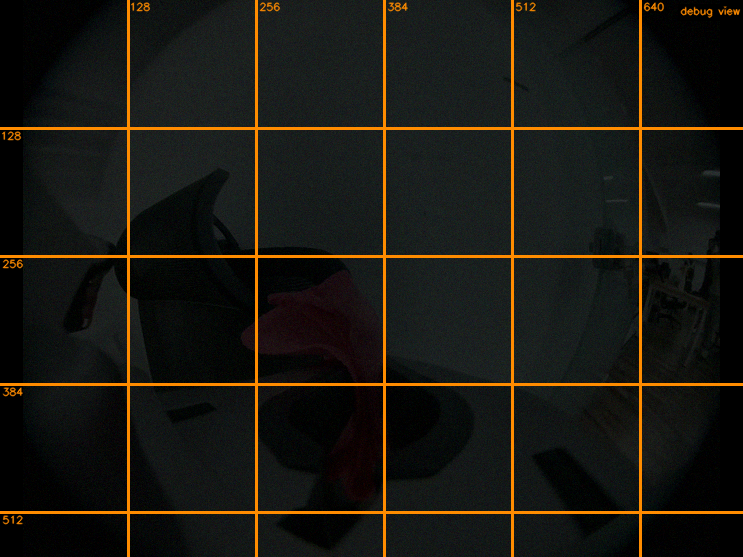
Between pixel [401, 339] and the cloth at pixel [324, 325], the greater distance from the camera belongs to pixel [401, 339].
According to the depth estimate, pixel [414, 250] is 265 millimeters from the camera.
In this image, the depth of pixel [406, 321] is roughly 289 millimeters.
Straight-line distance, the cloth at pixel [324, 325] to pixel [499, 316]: 354 millimeters.
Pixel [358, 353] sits 91 millimeters from the camera.
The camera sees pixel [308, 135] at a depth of 223 millimeters.
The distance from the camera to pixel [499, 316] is 288 millimeters.
